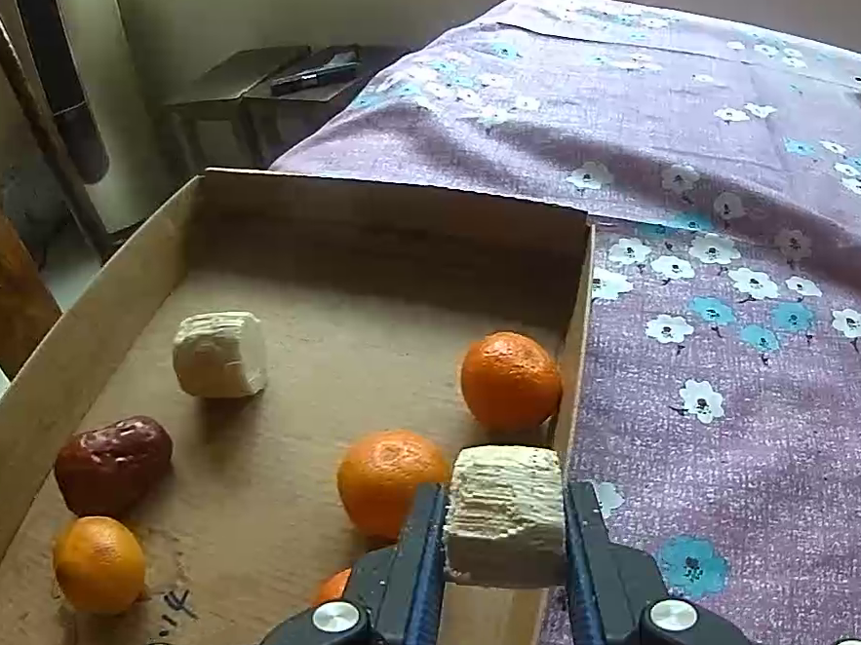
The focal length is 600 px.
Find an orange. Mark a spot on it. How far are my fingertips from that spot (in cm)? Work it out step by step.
Where the fingertips would meet: at (504, 500), depth ≈ 13.1 cm
Orange: at (384, 468), depth ≈ 17.4 cm
Ahead = object depth - fingertip depth = 17.4 - 13.1 = 4.3 cm
Right of the fingertips ≈ -3.6 cm
Down from the fingertips ≈ 0.2 cm
Total distance = √(ahead² + right² + down²) = √(4.3² + (-3.6)² + 0.2²) = 5.6 cm
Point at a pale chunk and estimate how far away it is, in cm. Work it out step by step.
Position in the image: (508, 494)
Edges: (447, 516), (564, 516)
Size in the image = 564 - 447 = 117 px
True size ≈ 2.0 cm
Depth = focal length · true size / size in the image = 600 · 2.0 / 117 = 10.3 cm
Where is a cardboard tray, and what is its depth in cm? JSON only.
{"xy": [368, 283], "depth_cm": 27.2}
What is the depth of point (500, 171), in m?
0.35
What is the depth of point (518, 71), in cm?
48.1
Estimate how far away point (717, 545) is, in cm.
18.9
